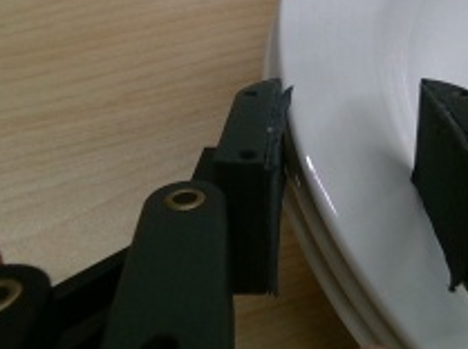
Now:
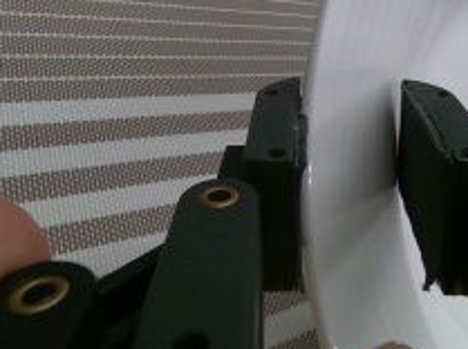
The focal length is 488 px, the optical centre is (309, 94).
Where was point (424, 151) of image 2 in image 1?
on the gripper
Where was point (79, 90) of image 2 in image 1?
out of view
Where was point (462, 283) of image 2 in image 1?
on the gripper
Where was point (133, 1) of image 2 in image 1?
out of view
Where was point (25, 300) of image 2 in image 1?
on the gripper
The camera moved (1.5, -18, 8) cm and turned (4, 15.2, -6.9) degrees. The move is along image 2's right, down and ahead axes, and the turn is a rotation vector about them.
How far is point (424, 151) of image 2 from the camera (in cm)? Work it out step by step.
Same point in image 1: it moves with the camera, so can't triangulate
Depth ~ 8.6 cm
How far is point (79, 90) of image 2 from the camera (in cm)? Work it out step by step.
Same point in image 1: out of view, so can't triangulate
Depth ~ 22.1 cm
